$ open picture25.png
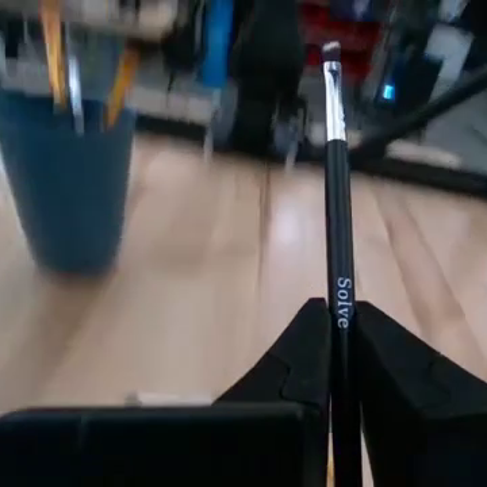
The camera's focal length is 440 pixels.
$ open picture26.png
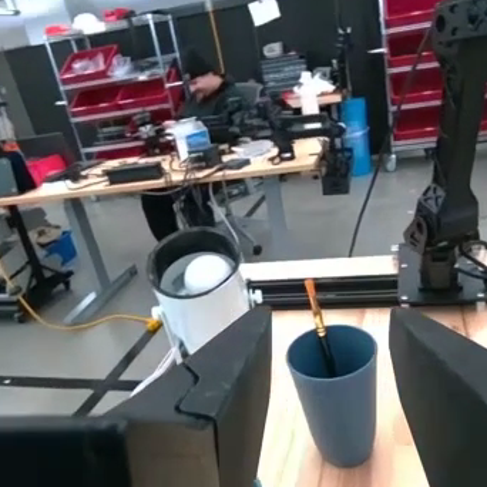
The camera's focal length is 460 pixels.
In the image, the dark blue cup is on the right.
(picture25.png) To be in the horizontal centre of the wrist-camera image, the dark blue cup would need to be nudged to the right.
